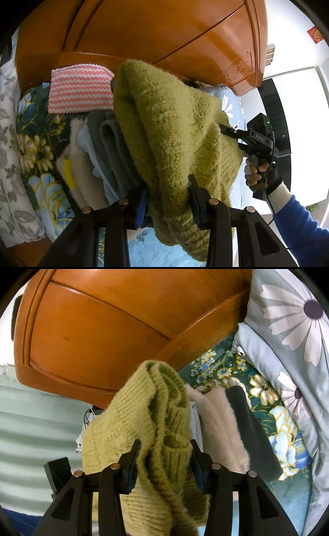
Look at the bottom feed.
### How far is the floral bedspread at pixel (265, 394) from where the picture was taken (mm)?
240 millimeters.

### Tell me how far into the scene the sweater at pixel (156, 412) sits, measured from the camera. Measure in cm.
9.6 centimeters.

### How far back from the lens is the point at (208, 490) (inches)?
2.4 inches.

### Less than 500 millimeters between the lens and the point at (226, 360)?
Yes.

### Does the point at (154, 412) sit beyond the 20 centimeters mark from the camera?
No.

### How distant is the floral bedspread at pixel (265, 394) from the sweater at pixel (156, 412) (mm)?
304 millimeters.

